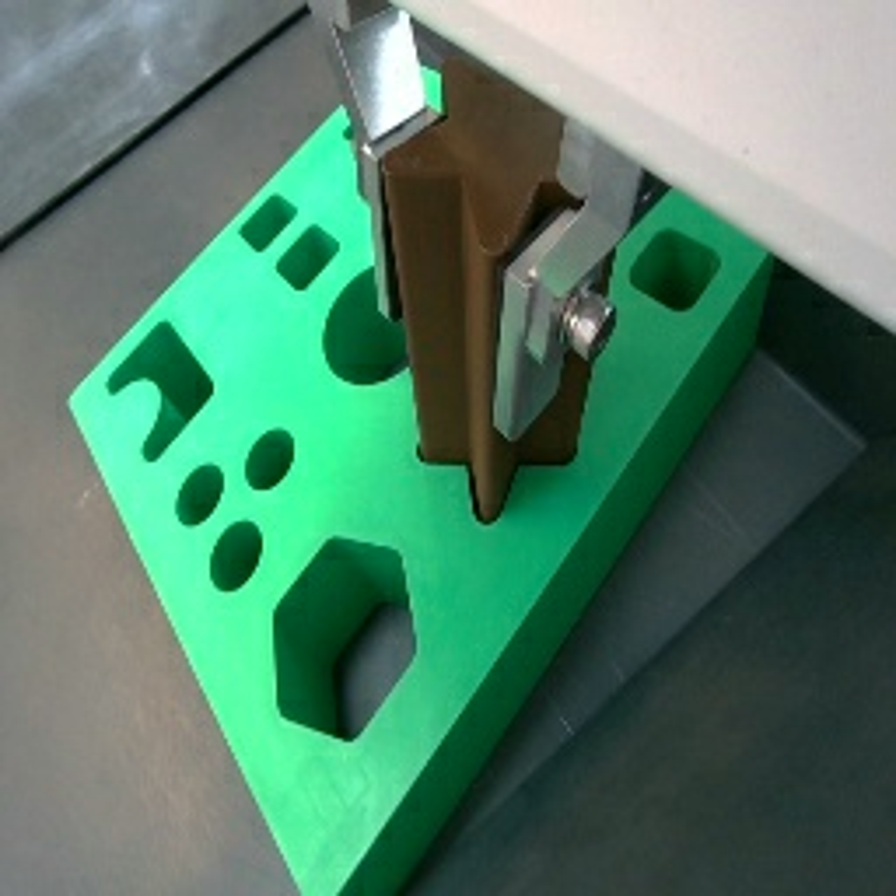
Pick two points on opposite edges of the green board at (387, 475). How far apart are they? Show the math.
Real size ≈ 22.2 cm
Edge pixels: (145, 317), (582, 602)
Size in the image = √((582 − 145)² + (602 − 317)²) = 522 px
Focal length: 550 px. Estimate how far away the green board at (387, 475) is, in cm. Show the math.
Distance from the camera = focal length × real size / size in the image = 550 × 22.2 / 522 = 23.4 cm
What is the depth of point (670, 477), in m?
0.218
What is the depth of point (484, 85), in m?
0.132
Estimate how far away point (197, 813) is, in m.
0.221
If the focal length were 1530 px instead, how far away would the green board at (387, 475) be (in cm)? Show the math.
Distance from the camera = focal length × real size / size in the image = 1530 × 22.2 / 522 = 65.1 cm
